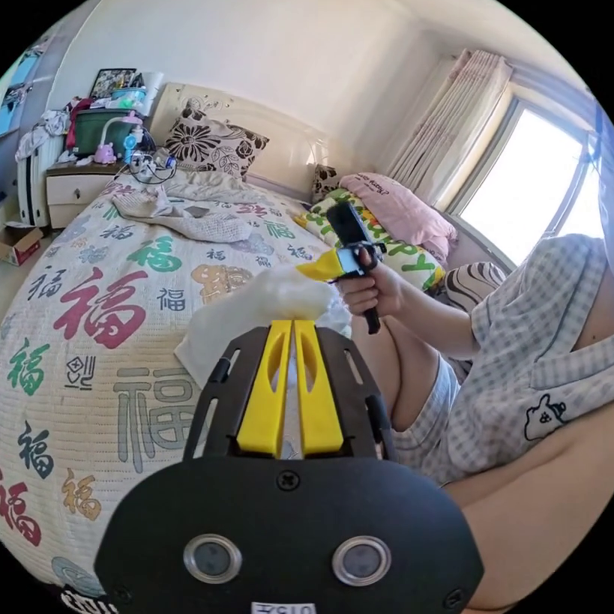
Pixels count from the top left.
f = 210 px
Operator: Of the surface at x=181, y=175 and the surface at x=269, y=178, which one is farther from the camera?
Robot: Farther: the surface at x=269, y=178
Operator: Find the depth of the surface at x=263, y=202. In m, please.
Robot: Estimated at 1.279 m.
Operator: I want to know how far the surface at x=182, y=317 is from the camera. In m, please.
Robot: 0.418 m from the camera.
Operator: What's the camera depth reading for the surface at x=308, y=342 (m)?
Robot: Roughly 0.105 m.
